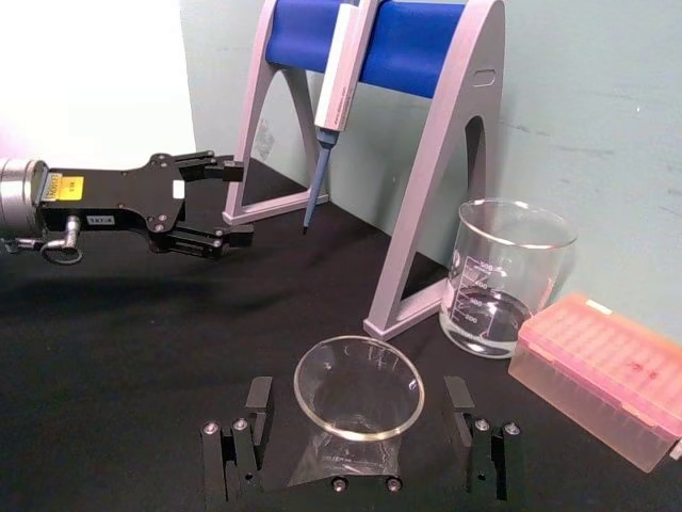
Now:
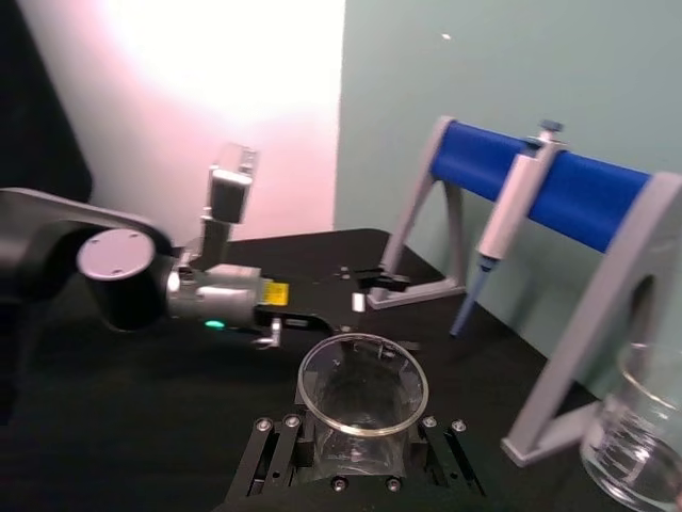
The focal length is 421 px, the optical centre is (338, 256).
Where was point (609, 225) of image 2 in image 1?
[434, 67]
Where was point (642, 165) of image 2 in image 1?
hidden
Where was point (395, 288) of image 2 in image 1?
[229, 177]
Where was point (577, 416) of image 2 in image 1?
[434, 289]
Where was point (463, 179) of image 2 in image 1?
[297, 58]
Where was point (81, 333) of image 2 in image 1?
out of view
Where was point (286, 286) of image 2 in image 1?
[80, 179]
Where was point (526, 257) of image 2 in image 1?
[379, 147]
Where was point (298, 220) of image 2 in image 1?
hidden
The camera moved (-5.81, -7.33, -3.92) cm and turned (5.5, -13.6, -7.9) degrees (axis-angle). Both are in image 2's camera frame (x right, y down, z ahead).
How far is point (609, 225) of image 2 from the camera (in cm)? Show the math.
In image 1: (434, 67)
Lens distortion: small
Without the rotation = (434, 67) rotated by (-5.5, 13.6, 7.9) degrees = (566, 121)
Disparity in y = 121 − 225 = -104 px
Pixels from centre = 121 − 256 = -135 px
Depth = (focal length × move down − pixels from centre × move ahead) / disparity = (421 × (-7.33) − (-135) × (-3.92)) / (-104) = (-3085.93 − 529.2) / (-104) = -3615.13 / (-104) = 34.8 cm
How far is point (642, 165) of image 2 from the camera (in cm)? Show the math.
In image 1: hidden, so can't triangulate
Depth by eye ≈ 41.1 cm
